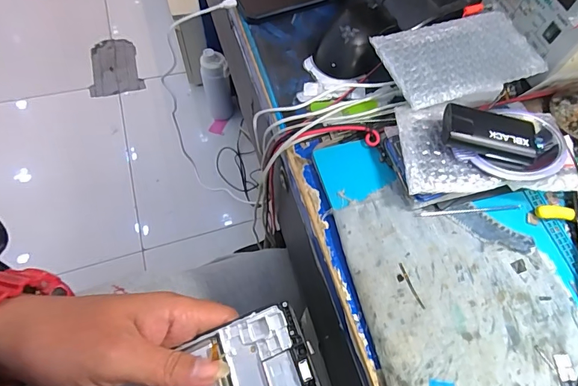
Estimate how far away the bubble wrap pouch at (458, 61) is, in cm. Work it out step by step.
Opposite edges: (392, 79), (532, 46)
Actual size across the line of sight ~ 15.4 cm
Apparent size = sqrt((532 - 392)**2 + (79 - 46)**2) = 144 px
Focal length ~ 400 px
Distance from the camera = focal length * actual size / apparent size = 400 * 15.4 / 144 = 42.8 cm
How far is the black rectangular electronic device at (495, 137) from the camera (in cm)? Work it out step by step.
Opposite edges: (442, 124), (536, 143)
Actual size across the line of sight ~ 9.2 cm
Apparent size = sqrt((536 - 442)**2 + (143 - 124)**2) = 96 px
Distance from the camera = focal length * actual size / apparent size = 400 * 9.2 / 96 = 38.3 cm
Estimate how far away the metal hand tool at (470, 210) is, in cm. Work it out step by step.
Opposite edges: (418, 211), (522, 208)
Actual size across the line of sight ~ 10.1 cm
Apparent size = sqrt((522 - 418)**2 + (211 - 208)**2) = 104 px
Distance from the camera = focal length * actual size / apparent size = 400 * 10.1 / 104 = 38.8 cm
